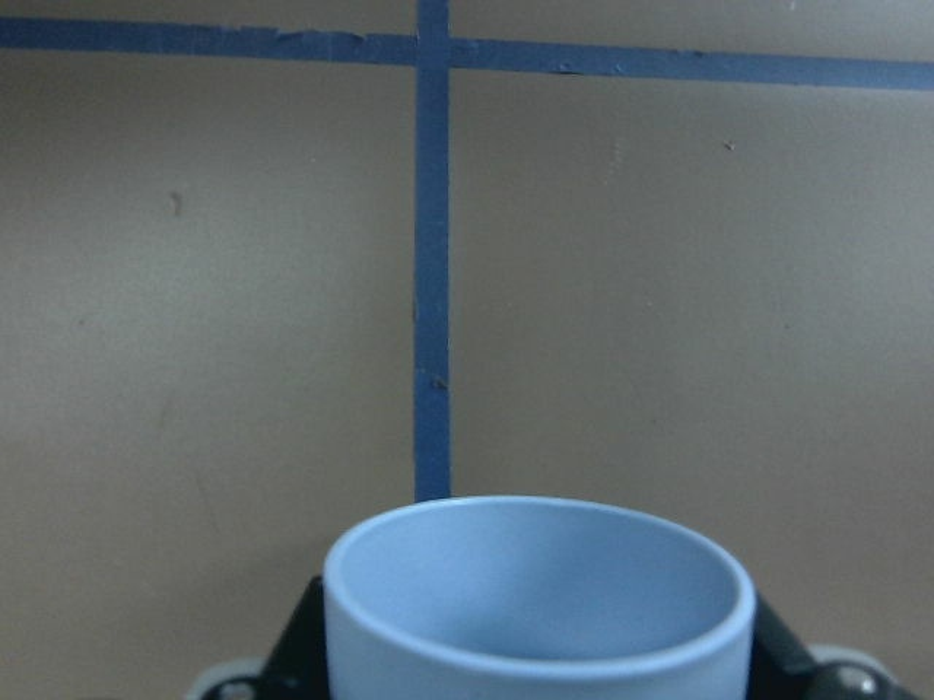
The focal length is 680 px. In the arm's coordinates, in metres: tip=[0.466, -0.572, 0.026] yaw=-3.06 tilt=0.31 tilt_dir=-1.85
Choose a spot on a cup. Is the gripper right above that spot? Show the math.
Cup: at (485, 597)
Where the gripper would land: (520, 596)
Error right in the image ≈ -0.008 m
Error up in the image ≈ 0.001 m
Image right, in the arm's axes = (cos(yaw), sin(yaw)) = (cos(-3.06), sin(-3.06)) = (-0.997, -0.082)
Image up, in the arm's axes = (-sin(yaw), cos(yaw)) = (0.082, -0.997)
Move = error right × image right + error up × image up = -0.008 × (-0.997, -0.082) + 0.001 × (0.082, -0.997) = (0.008, 0.000) m
New position = tip + move = (0.466, -0.572) + (0.008, 0.000) = (0.474, -0.572) m
Distance to move = √(0.008² + 0.000²) = 0.008 m
Lined up (within 0.02 m)? 0.008 < 0.02, so yes
